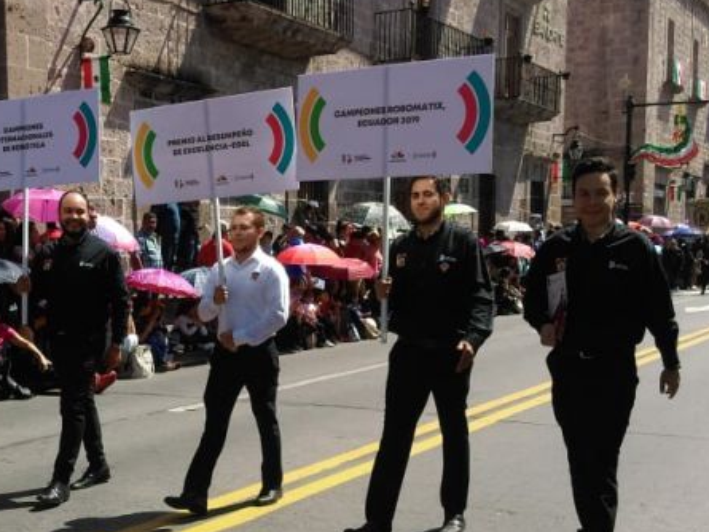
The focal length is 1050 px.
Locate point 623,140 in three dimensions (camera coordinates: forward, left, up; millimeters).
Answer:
(44779, -11023, 5102)

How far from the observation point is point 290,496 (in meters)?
6.27

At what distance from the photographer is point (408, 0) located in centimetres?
2714

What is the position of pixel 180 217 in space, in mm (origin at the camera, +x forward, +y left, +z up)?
(17482, 2902, 809)

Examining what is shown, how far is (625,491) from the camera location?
6624 mm

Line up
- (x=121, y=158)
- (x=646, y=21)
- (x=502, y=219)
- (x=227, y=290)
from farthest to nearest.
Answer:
(x=646, y=21) → (x=502, y=219) → (x=121, y=158) → (x=227, y=290)

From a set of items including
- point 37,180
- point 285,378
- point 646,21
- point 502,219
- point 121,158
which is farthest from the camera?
point 646,21

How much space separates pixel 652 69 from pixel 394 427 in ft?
137

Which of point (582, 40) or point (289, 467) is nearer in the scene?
point (289, 467)

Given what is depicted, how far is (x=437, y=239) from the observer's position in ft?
17.7

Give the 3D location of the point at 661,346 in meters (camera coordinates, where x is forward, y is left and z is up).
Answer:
(4.72, -1.34, -0.36)

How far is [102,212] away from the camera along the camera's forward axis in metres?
17.5

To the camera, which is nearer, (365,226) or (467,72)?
(467,72)

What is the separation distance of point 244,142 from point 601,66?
40.6 meters

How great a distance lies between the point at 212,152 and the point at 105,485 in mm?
2283

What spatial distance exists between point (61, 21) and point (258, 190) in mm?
11065

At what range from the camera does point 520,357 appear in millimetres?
14017

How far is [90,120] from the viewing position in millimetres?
8496

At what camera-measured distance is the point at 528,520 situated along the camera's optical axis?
19.3ft

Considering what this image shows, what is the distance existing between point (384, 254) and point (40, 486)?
2.67 metres

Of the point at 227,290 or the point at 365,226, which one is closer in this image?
the point at 227,290

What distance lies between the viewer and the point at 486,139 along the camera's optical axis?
6445mm

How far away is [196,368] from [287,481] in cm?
658
